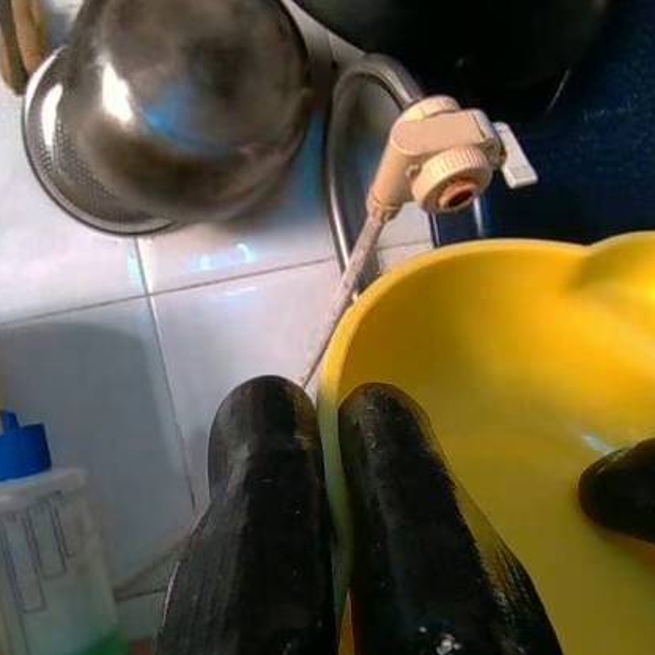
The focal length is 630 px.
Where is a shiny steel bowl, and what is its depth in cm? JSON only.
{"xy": [186, 103], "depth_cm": 39.7}
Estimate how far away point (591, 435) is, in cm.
17.0
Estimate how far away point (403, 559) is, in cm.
6.4
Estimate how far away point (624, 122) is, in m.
0.51
